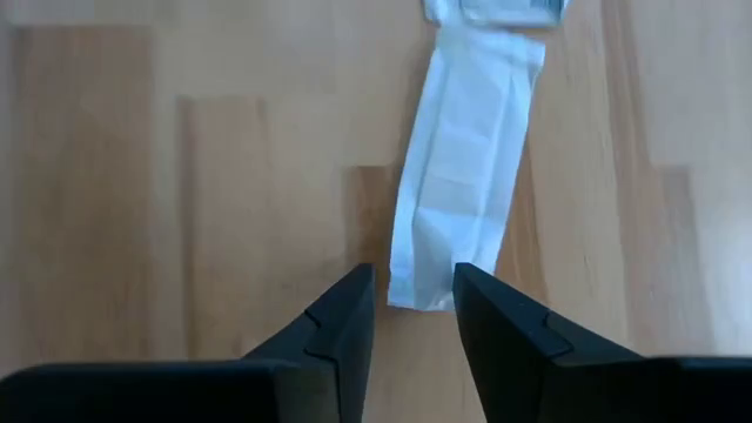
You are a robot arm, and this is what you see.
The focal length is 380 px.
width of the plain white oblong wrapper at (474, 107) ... 36 mm.
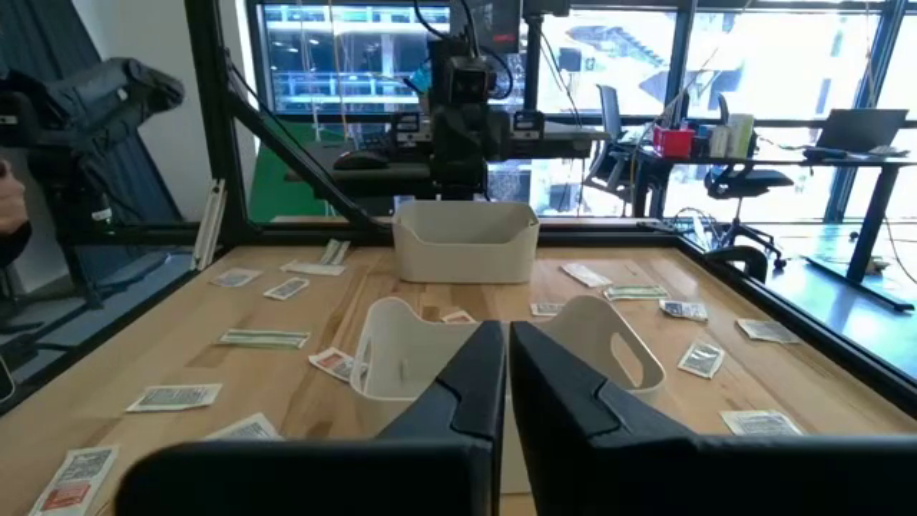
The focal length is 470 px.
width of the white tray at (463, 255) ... 183 mm.
